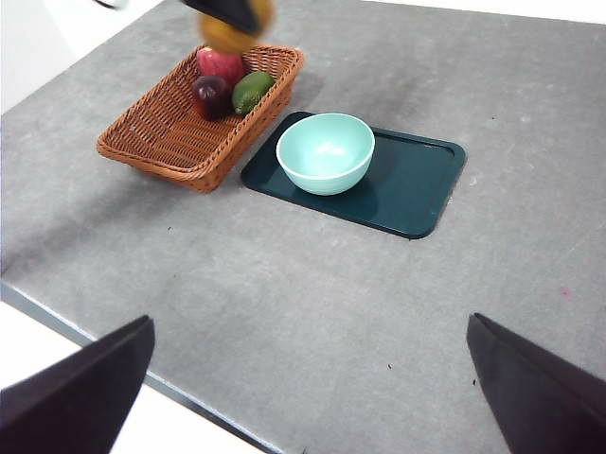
The estimated length of the fruit at <249, 90> is 0.07 meters.
The breadth of the fruit at <249, 90> is about 0.04 meters.
The teal bowl measures 0.11 meters across.
Looking through the camera, the tray at <401, 196> is about 0.52 meters away.
